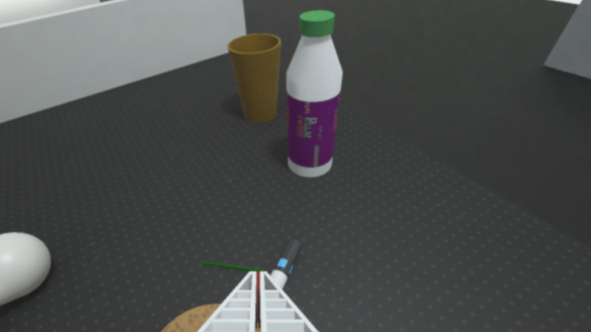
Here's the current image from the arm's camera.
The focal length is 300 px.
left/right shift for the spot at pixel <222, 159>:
5 cm left
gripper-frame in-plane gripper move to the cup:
0 cm left / 18 cm up
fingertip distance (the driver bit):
14 cm
